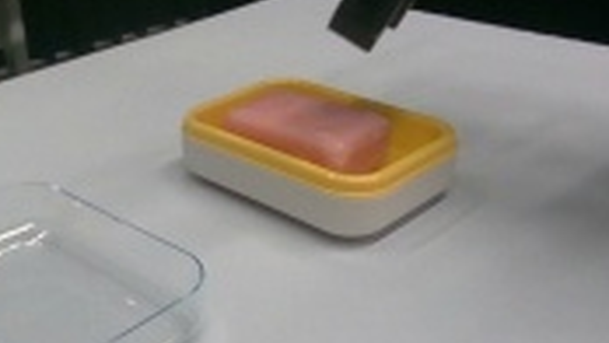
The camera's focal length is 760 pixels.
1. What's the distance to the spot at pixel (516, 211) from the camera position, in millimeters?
405 millimeters
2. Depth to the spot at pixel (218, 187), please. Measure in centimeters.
41.8 centimeters
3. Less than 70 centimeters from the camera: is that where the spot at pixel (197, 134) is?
yes
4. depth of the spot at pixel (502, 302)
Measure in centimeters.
33.1 centimeters
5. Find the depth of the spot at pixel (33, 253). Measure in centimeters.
35.1 centimeters
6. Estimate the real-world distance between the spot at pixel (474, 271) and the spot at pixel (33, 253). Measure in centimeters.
20.5 centimeters
